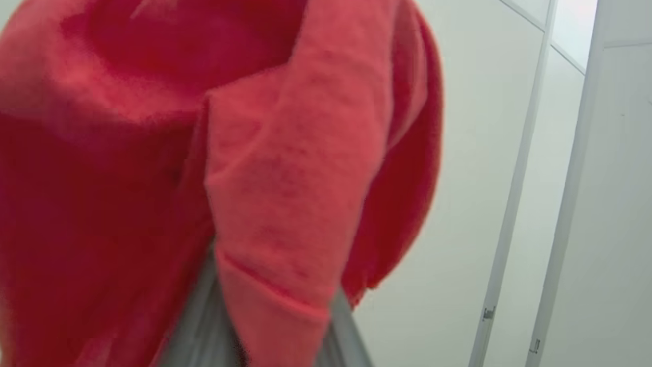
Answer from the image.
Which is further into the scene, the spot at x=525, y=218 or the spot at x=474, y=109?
The spot at x=525, y=218.
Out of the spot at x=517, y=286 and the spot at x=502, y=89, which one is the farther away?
The spot at x=517, y=286.
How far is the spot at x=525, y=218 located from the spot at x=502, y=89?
13.9 inches.
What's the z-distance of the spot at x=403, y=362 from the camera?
37.5 inches.
